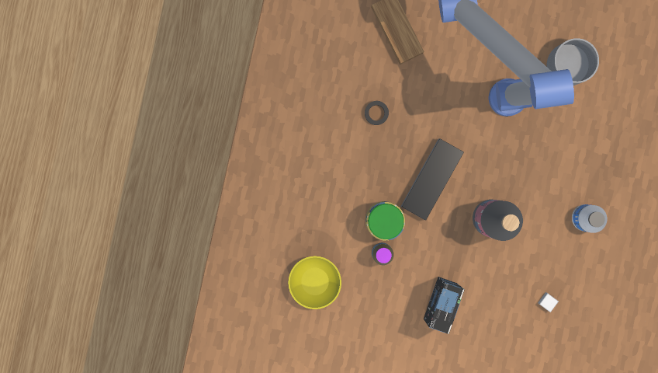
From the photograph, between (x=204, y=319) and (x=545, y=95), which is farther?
(x=204, y=319)

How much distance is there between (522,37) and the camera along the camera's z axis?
2760mm

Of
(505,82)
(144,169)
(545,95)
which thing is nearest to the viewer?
(545,95)

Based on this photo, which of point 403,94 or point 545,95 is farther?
point 403,94

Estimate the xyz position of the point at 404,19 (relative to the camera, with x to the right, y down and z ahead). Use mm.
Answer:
(151, -334, 2720)

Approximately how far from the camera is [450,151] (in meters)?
2.721

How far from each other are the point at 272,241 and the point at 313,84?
329 millimetres

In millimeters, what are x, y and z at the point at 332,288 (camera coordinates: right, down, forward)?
(7, 206, 2750)

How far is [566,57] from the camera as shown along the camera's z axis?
2756mm

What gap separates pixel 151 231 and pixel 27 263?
31.7cm

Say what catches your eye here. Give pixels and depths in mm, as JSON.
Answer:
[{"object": "jar", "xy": [385, 221], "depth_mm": 2648}, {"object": "block", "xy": [397, 29], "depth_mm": 2720}]

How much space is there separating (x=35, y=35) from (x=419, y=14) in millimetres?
1093

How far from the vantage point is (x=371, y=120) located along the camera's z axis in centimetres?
274.2

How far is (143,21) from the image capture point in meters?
3.365

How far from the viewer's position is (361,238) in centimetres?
276.2

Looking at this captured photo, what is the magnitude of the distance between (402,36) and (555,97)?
1.929 feet

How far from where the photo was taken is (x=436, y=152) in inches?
107.13

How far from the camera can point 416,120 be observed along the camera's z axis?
276.1 centimetres
